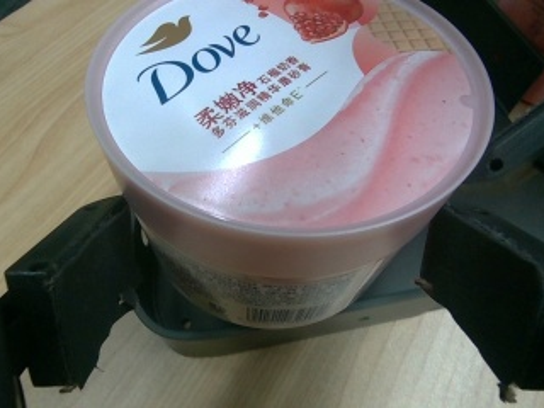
Give me the range from the camera to pixel (109, 243). Give it in centimeters. Round it. -> 8 cm.
Say how far pixel (279, 364) is from pixel (255, 133). Give it in centimeters. Round it. -> 12 cm.
Give me the depth of pixel (56, 46). Give it in centimeters. Round it. -> 27 cm.
Relative to the camera, is pixel (413, 119) farther off than pixel (279, 364)? Answer yes or no. -> No.
quick check: pixel (512, 135) or pixel (208, 206) closer to cam? -> Pixel (208, 206).
How far from the camera would you say pixel (255, 133) is (centimeters)? Round it. -> 7 cm.
Report the point-to-point distance between pixel (109, 243) and pixel (208, 206). Give it in centimeters. Round it. -> 3 cm.
